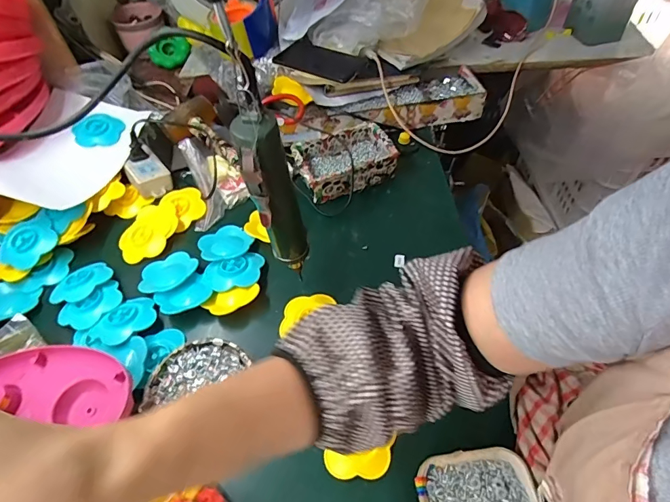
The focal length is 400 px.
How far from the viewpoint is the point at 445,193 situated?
652mm

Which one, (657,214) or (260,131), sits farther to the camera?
(260,131)

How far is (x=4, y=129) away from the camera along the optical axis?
2.105ft

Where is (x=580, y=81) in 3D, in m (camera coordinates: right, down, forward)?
(0.495, -0.342, 0.815)

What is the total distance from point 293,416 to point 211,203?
47.4 centimetres

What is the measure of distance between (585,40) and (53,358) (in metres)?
1.034

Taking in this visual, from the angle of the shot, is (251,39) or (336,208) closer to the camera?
(336,208)

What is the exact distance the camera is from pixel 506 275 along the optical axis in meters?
0.252

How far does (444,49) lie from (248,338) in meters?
0.649

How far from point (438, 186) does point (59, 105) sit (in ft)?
2.296

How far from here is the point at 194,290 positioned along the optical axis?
0.549 meters

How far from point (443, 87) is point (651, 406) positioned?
2.231ft

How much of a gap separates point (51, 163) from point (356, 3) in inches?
21.86

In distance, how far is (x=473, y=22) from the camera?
2.509ft

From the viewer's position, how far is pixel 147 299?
533 mm

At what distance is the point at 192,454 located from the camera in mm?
201

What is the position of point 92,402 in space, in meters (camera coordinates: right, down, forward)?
(-0.251, 0.157, 0.419)

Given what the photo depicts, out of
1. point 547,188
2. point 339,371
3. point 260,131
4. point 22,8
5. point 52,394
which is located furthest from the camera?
point 547,188

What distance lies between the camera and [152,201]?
666 millimetres

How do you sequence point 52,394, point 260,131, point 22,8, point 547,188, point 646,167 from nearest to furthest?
point 260,131 → point 52,394 → point 22,8 → point 646,167 → point 547,188

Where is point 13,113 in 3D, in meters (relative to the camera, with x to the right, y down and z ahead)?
(-0.514, -0.220, 0.647)

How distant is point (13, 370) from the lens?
42.3 cm

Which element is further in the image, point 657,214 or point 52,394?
point 52,394
